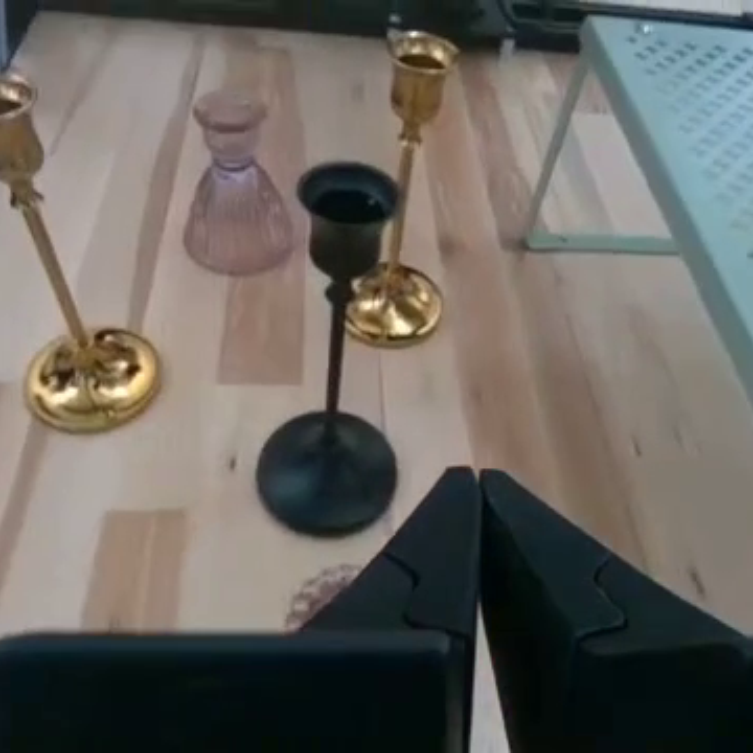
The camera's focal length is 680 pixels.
- gripper nearer the black holder at pixel x=325, y=473 vs the shiny gold holder at pixel x=93, y=375: The black holder
